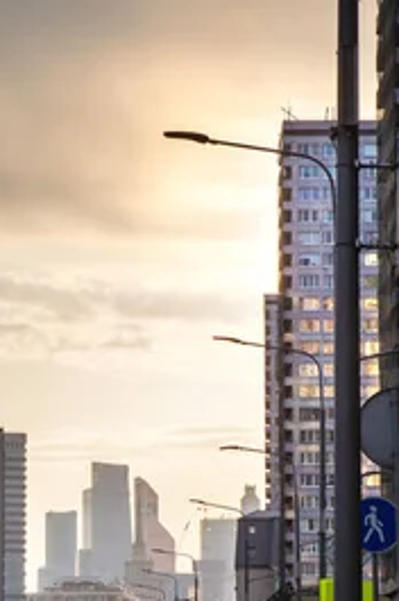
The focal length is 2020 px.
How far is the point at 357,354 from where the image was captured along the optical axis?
16.0 m

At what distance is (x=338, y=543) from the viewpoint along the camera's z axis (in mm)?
15705

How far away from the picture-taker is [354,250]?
1657cm

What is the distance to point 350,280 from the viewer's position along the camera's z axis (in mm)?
16314

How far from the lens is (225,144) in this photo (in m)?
23.9

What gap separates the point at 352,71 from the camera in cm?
1657

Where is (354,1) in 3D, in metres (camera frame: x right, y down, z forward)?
(1.25, -2.42, 16.68)

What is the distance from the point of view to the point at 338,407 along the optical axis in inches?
612

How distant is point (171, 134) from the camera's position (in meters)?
24.2

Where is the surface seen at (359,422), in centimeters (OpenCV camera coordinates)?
(126, 96, 1593)

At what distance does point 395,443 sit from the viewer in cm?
1645
